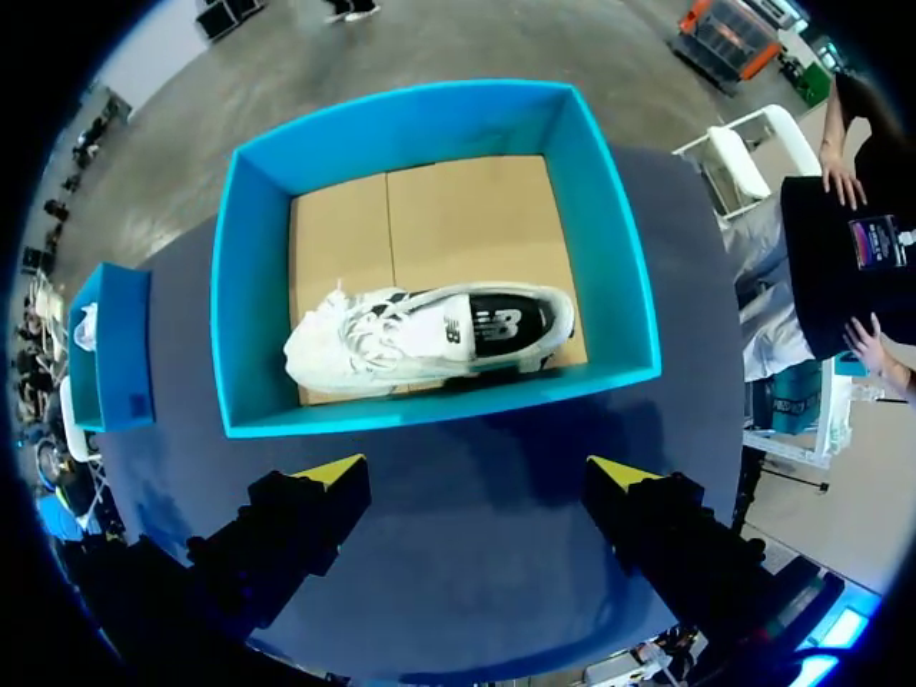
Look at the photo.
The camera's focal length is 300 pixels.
Report the depth value at the white shoe @ (431, 337). (in inches) Roughly is fine. Answer in JSON. Answer: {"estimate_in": 9}
How broad is the white shoe @ (431, 337)? (in inches) Roughly is fine. Answer in JSON. Answer: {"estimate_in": 3}
